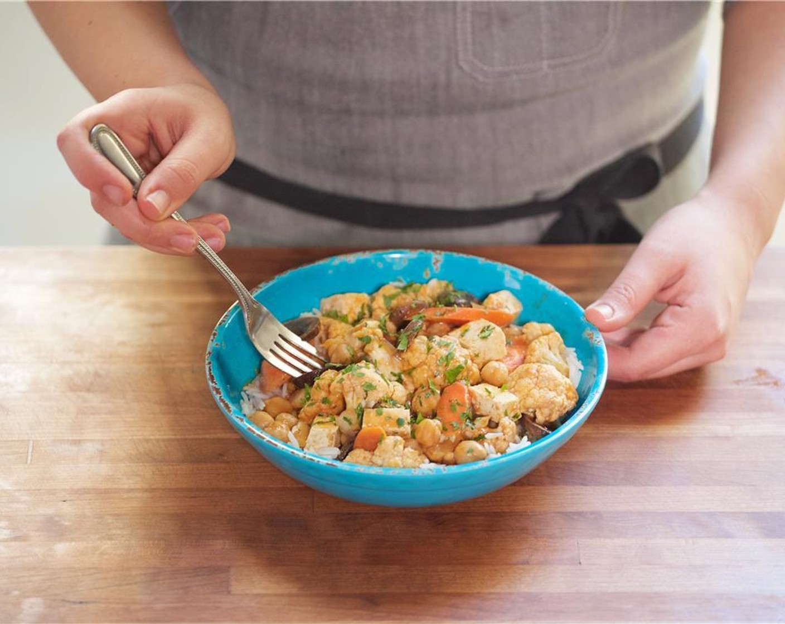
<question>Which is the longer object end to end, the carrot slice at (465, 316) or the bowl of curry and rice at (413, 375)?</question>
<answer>bowl of curry and rice</answer>
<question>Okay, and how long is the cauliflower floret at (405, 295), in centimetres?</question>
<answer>4.4</answer>
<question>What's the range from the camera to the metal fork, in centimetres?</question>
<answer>62.2</answer>
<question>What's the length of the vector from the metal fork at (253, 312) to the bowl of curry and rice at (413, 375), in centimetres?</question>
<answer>9.1</answer>
